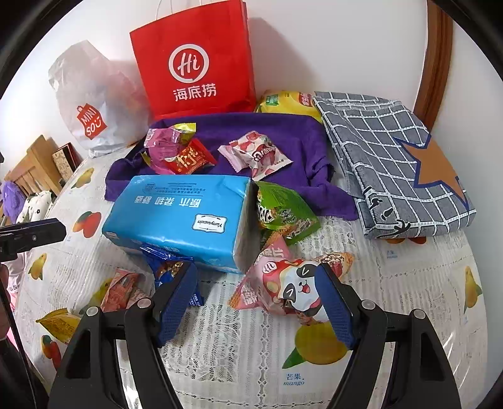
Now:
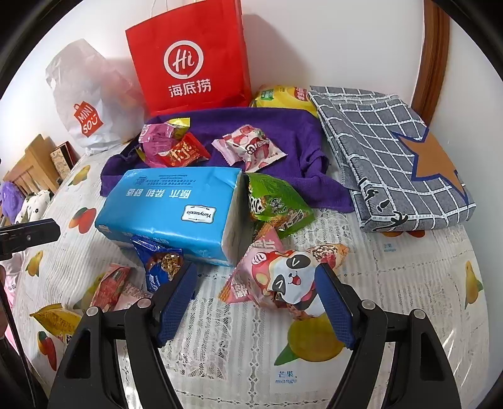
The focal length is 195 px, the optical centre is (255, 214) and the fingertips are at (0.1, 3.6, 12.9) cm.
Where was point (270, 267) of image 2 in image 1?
[280, 276]
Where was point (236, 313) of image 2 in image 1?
[245, 319]
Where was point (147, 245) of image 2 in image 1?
[158, 253]
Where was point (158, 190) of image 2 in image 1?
[167, 198]
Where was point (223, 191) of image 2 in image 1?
[234, 201]
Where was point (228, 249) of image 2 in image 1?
[238, 258]
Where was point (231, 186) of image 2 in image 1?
[241, 195]
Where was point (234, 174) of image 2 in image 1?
[244, 183]
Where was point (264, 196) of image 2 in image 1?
[274, 207]
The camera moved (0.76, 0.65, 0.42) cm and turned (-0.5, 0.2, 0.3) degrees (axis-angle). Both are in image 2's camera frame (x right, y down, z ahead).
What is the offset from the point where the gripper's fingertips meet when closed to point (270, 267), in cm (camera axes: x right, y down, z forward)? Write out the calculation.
Match in image 1: (280, 276)
Lens distortion: too large to triangulate
Estimated depth ≈ 12.7 cm
Right of the camera = (x − centre x) × depth / focal length = (270 − 255) × 12.7 / 195 = 1.0 cm
Down from the camera = (y − centre y) × depth / focal length = (267 − 214) × 12.7 / 195 = 3.5 cm
Offset = (right, down, depth) − fingertips = (1.0, 3.5, 12.7) − (0.1, 3.6, 12.9) = (0.9, -0.1, -0.2) cm
If I closed now, would that point be between the fingertips? yes
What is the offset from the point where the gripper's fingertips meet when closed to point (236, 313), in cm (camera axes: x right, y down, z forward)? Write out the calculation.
Match in image 1: (245, 319)
Lens distortion: too large to triangulate
Estimated depth ≈ 15.5 cm
Right of the camera ≈ -1.7 cm
Down from the camera ≈ 8.8 cm
Offset = (right, down, depth) − fingertips = (-1.7, 8.8, 15.5) − (0.1, 3.6, 12.9) = (-1.8, 5.2, 2.6) cm
If I closed now, would that point be between the fingertips? no
